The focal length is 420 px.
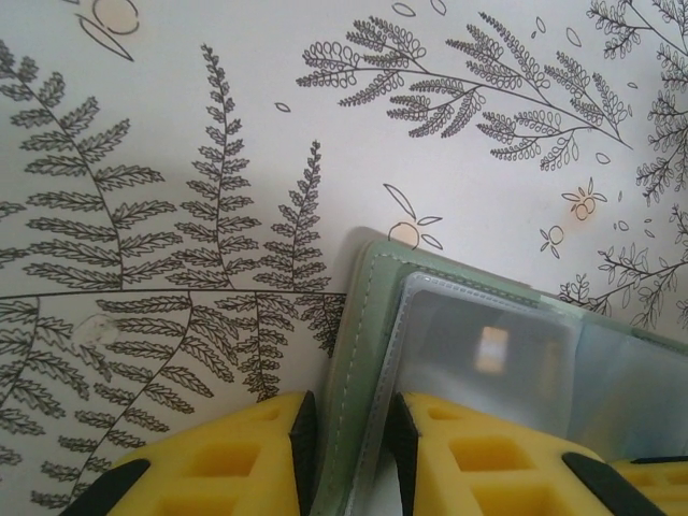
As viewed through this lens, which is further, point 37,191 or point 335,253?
point 335,253

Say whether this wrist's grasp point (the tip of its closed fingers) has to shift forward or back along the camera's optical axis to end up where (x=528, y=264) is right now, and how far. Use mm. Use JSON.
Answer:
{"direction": "forward", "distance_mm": 26}

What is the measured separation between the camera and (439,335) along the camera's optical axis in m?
0.10

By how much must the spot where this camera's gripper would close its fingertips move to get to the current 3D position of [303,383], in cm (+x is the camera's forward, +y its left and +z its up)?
(0.0, 1.2, 0.6)

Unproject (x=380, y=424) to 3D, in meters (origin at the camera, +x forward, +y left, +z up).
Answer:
(0.096, -0.007, -0.038)

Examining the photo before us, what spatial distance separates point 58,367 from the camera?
0.07m

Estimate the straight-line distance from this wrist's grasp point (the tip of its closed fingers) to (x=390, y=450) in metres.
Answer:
0.01

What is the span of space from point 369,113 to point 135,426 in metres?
0.08

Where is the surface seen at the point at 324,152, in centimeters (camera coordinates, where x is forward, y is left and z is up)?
(9.3, 0.5, 2.4)

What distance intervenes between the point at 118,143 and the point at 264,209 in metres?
0.03

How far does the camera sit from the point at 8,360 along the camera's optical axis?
0.236ft

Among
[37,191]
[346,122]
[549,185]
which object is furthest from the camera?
[549,185]

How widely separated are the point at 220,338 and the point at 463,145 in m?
0.08

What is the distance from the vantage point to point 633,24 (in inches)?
5.20

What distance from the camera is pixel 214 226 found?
85 millimetres

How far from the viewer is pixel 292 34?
0.291 ft

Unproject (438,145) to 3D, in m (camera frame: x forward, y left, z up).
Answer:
(0.105, -0.023, 0.028)

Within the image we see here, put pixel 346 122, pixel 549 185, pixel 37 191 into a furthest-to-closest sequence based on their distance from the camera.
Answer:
pixel 549 185
pixel 346 122
pixel 37 191

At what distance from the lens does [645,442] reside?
5.62 inches

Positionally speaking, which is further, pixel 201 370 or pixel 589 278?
pixel 589 278

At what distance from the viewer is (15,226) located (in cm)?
7.1

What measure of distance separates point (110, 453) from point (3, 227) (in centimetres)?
4.5

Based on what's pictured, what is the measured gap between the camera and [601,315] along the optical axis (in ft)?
0.43

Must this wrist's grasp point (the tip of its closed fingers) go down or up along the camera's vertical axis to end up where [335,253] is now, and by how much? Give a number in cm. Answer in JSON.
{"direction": "up", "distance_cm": 3.6}

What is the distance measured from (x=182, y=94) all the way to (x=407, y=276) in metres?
0.06
